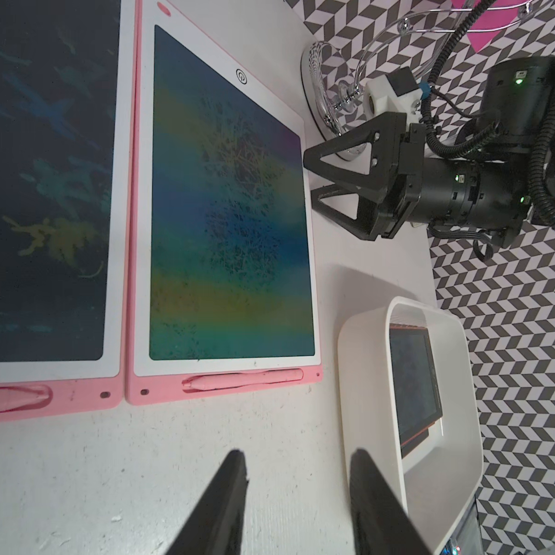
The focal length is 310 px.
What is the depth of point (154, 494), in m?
0.18
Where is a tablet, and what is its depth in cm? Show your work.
Position in the image: (225, 276)
Endpoints: (211, 41), (225, 372)
Apparent span = √((225 - 211)² + (372 - 41)²) = 331 px
Physical span ≈ 27.5 cm
Distance from the camera = focal length × physical span / apparent span = 310 × 27.5 / 331 = 25.8 cm
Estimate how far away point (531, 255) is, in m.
0.67
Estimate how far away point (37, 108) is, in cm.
16.6
